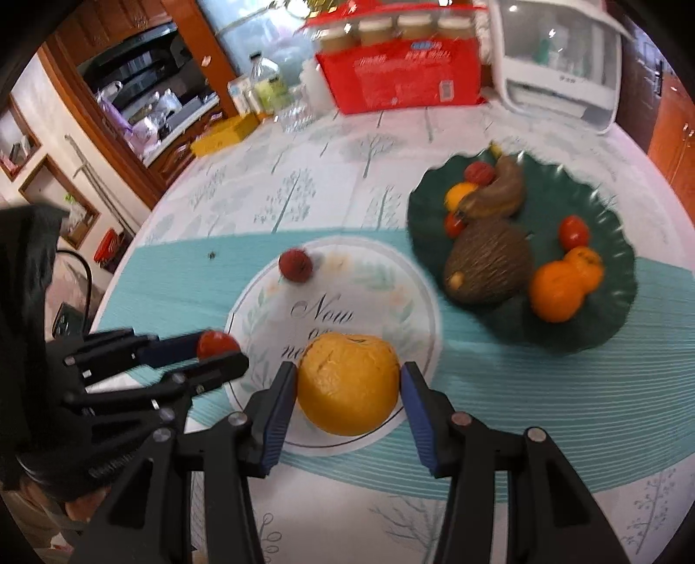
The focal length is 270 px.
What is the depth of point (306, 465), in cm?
17.0
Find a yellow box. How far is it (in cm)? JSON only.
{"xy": [224, 137], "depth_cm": 51.7}
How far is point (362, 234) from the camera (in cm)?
26.3
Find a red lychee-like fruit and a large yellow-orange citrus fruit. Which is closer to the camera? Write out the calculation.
Red lychee-like fruit: pixel (296, 266), depth ≈ 23.5 cm
Large yellow-orange citrus fruit: pixel (349, 384), depth ≈ 10.9 cm
Depths: 10.9 < 23.5
Closer to the camera: large yellow-orange citrus fruit
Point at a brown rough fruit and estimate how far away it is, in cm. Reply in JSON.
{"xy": [489, 266], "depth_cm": 15.0}
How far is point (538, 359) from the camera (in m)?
0.159
